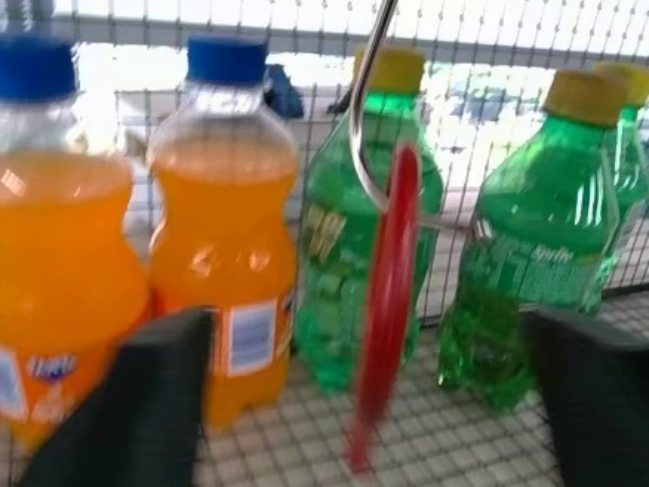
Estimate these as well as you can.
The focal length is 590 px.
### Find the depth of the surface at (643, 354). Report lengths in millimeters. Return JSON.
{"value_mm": 77}

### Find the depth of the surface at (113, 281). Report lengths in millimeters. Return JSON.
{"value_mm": 195}

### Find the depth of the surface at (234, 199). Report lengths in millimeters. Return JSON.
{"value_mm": 215}

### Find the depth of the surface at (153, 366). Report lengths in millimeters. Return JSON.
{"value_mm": 74}

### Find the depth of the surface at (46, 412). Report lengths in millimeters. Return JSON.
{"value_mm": 203}

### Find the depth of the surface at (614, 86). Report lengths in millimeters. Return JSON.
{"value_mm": 246}

